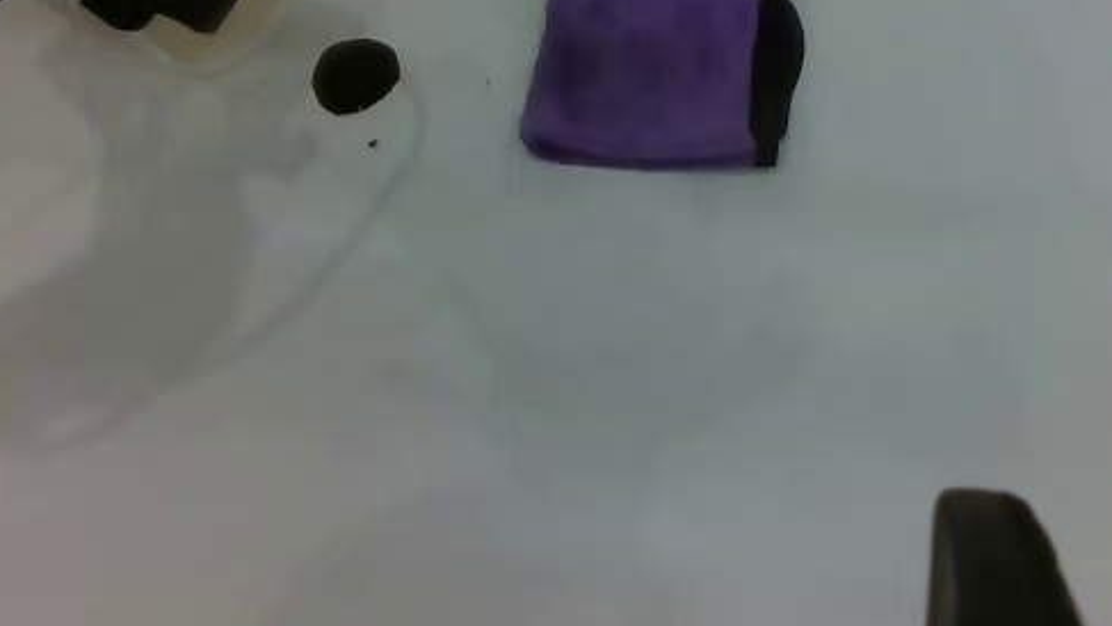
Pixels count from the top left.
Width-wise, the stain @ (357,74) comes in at 3.8 centimeters.
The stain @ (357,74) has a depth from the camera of 61.2 centimeters.
